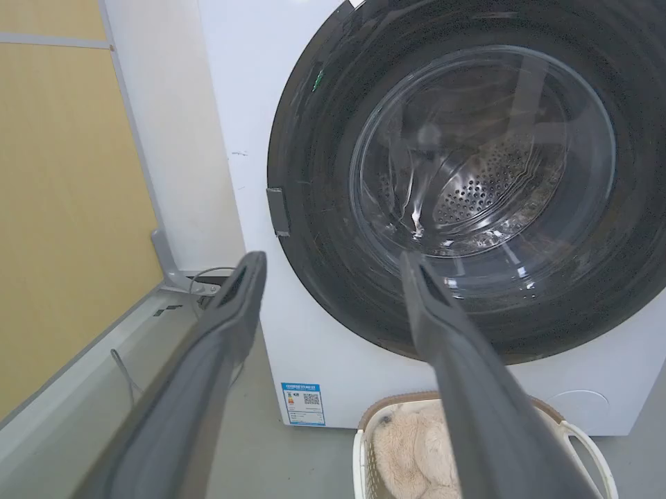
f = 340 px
> Pixel <537, 285> — depth (inches)?
It's 17.0 inches away.
> which of pixel <576, 408> and pixel <368, 172> does the camera see from farther away
Pixel <576, 408> is the farther one.
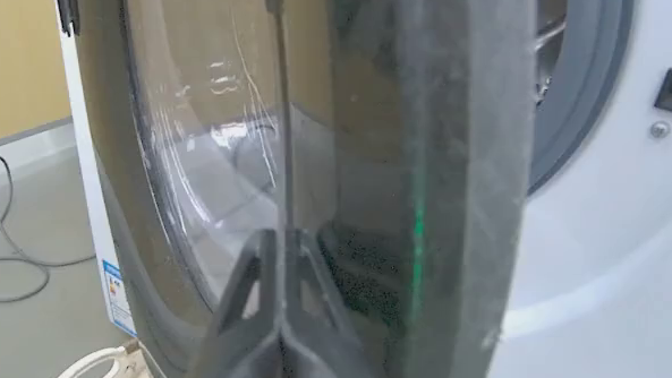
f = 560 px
> Pixel <35, 246> — depth (inches)?
It's 35.9 inches away.
> which of pixel <580, 11> and pixel <48, 240> does the camera see from farther away
Pixel <48, 240> is the farther one.
